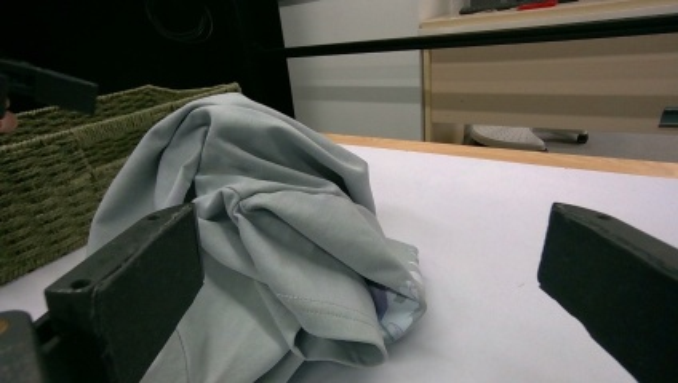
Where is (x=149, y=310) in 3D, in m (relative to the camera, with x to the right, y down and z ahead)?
(-0.038, 0.024, 0.069)

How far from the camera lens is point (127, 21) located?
1.327m

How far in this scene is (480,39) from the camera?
3.437 ft

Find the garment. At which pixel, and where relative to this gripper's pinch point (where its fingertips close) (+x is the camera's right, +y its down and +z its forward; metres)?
[264, 232], offset (-0.049, 0.016, 0.078)

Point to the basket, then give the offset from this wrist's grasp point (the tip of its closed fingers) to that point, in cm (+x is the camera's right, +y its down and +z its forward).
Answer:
(55,168), offset (-29.6, -3.0, 23.7)

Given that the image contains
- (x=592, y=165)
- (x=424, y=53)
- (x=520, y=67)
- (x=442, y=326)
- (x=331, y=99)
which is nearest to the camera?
(x=442, y=326)

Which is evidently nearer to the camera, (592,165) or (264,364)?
(264,364)

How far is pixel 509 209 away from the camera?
33.8cm

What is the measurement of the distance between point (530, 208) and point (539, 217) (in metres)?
0.018

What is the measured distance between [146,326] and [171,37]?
1.692 meters

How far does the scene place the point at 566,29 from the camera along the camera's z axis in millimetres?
912

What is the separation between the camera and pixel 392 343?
8.57 inches

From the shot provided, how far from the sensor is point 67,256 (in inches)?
14.40

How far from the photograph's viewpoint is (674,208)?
0.305 m

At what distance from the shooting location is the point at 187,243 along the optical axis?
8.4cm

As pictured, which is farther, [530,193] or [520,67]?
[520,67]

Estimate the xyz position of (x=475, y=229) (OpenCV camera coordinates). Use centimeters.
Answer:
(12.5, 3.5, 31.7)

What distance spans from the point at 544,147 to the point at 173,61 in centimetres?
182.1

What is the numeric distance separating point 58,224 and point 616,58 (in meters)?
1.545
